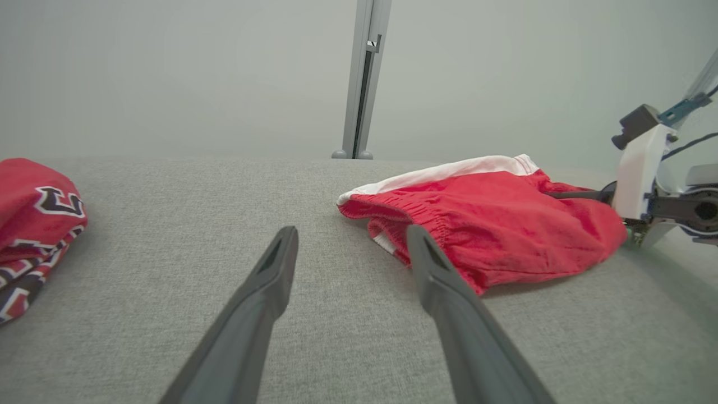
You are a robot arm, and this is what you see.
- Work out how much farther the point at <261, 218> lies from the camera than the point at <476, 218> does. Use cm.
- 5.8cm
- How far away from the viewer does the point at <354, 31> sit? Use cm.
- 56.7cm
- Looking at this photo, what's the depth of the point at <483, 22>? Use cm.
- 59.5cm
